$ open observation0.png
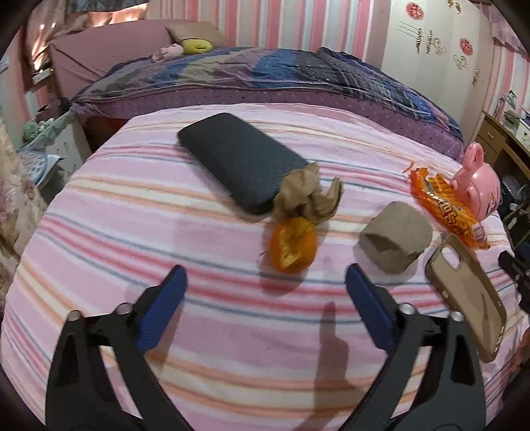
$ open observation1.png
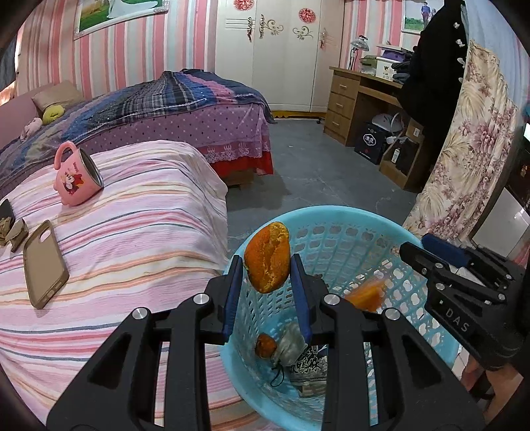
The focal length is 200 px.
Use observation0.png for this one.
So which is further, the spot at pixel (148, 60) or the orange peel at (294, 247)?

The spot at pixel (148, 60), I'd say.

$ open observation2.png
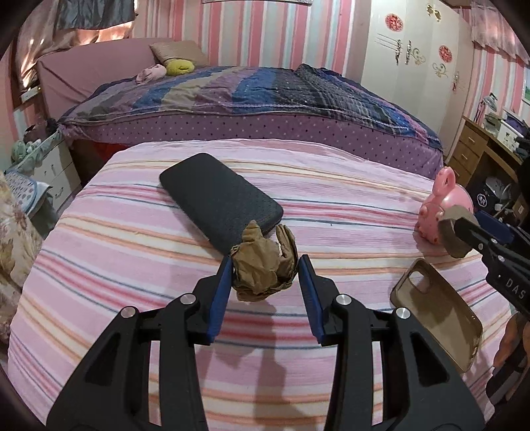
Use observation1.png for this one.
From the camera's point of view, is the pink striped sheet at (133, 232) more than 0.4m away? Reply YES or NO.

NO.

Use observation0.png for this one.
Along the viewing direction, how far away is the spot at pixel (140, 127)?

0.261m.

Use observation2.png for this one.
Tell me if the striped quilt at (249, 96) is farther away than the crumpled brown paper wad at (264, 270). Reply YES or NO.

YES.

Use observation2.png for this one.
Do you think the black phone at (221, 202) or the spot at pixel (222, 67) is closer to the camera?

The black phone at (221, 202) is closest.

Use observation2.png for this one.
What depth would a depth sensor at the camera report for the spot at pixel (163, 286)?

About 0.154m from the camera.

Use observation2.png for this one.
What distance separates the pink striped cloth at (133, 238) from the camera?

The depth is 0.182m.

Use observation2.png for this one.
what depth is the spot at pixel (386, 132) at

I'd estimate 0.650m.

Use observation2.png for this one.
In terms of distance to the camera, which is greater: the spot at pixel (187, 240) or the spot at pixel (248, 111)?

The spot at pixel (248, 111) is deeper.

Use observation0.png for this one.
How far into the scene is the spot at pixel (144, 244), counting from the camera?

That's 0.138m.

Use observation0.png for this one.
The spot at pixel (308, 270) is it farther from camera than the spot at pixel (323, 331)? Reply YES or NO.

YES.

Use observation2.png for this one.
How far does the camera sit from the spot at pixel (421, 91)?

That's 1.469m.

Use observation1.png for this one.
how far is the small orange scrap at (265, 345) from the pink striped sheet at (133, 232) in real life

Roughly 0.263m in a straight line.

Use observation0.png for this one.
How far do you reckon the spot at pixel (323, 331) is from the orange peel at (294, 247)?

0.057m or so.

